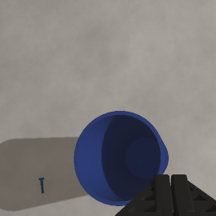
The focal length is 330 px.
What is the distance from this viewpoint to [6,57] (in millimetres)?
405

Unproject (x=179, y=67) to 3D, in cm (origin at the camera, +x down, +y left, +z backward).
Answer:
(-4.3, -7.6, -34.1)

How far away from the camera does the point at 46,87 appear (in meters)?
0.383

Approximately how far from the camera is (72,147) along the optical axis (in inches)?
14.30

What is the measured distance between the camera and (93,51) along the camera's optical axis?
1.225ft

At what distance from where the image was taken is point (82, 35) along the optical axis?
14.97 inches

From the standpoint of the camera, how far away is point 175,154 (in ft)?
1.078

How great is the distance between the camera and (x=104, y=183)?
0.268m

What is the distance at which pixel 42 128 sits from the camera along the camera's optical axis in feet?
1.237

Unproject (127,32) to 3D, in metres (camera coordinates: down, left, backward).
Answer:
(-0.083, -0.022, -0.364)
